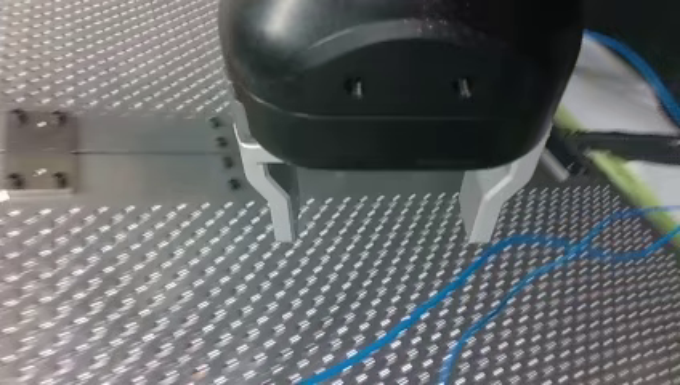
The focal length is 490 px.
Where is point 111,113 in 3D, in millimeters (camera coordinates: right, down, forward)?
(-225, -91, 471)

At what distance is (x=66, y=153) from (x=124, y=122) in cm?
6.7

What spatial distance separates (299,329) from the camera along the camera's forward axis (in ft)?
1.235

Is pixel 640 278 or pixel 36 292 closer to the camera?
pixel 36 292

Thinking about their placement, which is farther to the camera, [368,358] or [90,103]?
[90,103]

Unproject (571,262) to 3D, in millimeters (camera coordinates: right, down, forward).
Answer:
(247, 60, 533)

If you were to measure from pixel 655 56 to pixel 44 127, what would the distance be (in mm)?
1152

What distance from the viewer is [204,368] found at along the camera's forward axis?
331 millimetres

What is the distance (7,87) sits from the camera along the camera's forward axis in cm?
45.1

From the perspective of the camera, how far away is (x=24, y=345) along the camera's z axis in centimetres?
30.6

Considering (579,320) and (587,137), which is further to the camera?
(587,137)

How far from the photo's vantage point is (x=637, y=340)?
480mm

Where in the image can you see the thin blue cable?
[522,241]

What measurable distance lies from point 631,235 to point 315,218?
0.412 meters

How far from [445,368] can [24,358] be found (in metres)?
0.290

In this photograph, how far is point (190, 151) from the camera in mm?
468

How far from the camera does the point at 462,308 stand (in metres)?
0.442

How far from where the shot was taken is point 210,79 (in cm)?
56.0
